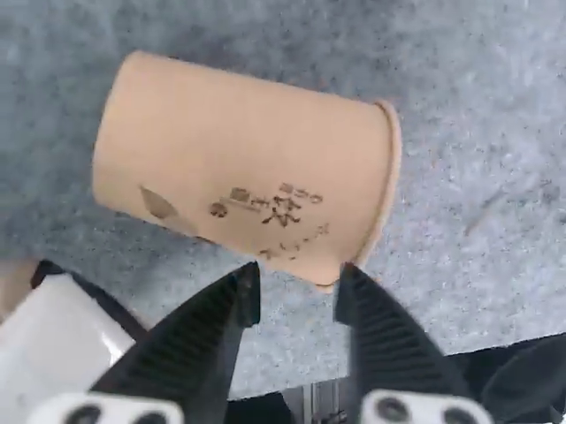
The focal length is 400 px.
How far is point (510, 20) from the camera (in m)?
0.189
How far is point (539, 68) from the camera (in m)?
0.202
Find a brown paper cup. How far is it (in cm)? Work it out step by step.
Pixel: (274, 171)
Edges: (96, 141), (391, 202)
Apparent size = √((391 - 96)² + (202 - 141)²) = 301 px
True size ≈ 9.1 cm
Depth = focal length · true size / apparent size = 400 · 9.1 / 301 = 12.1 cm
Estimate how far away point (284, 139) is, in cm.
12.0
